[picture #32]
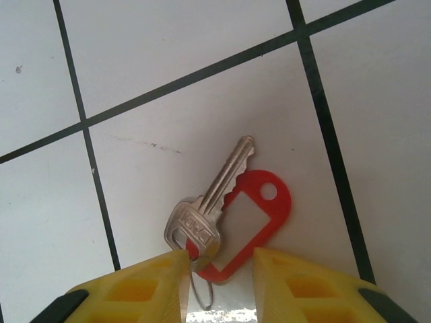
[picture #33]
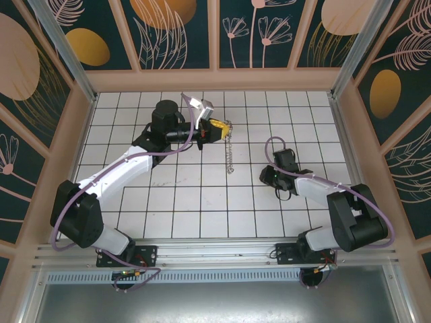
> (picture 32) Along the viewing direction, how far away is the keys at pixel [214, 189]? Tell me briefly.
The keys at pixel [214, 189] sits about 4 in away.
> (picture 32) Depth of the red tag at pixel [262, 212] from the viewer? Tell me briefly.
Roughly 4 in from the viewpoint.
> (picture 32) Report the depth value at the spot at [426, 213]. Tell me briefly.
Estimated at 3 in.
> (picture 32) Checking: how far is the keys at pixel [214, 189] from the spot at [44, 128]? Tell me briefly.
roughly 4 in
